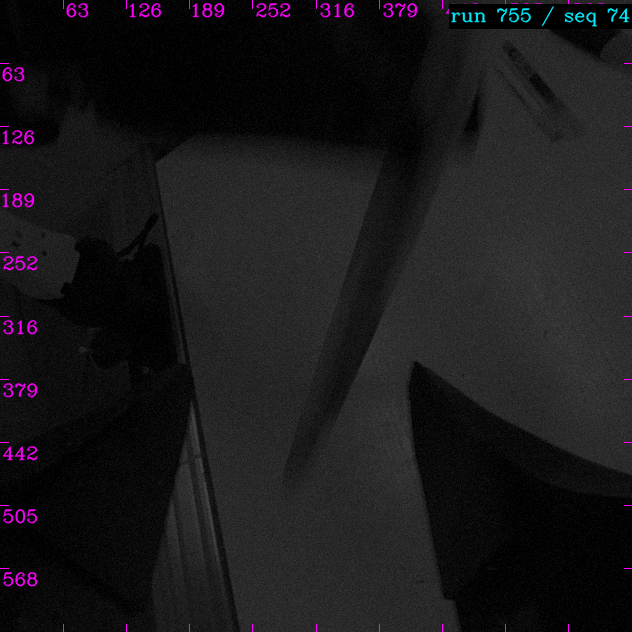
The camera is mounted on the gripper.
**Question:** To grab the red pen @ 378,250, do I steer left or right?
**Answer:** right

